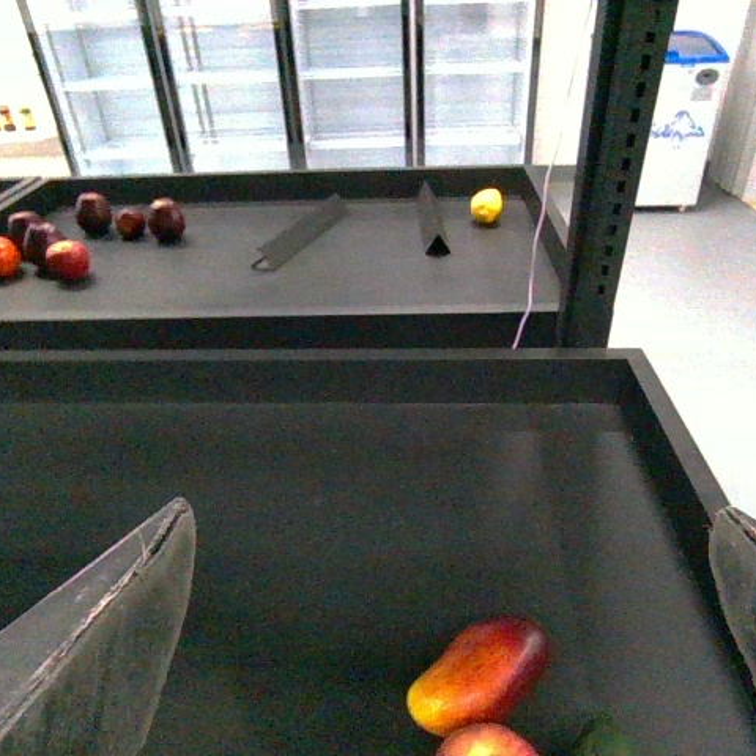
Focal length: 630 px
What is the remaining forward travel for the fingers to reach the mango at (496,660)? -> 8.8 in
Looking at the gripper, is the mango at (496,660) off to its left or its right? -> Right
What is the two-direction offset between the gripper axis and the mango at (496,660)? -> Right: 2.5 in / down: 13.3 in
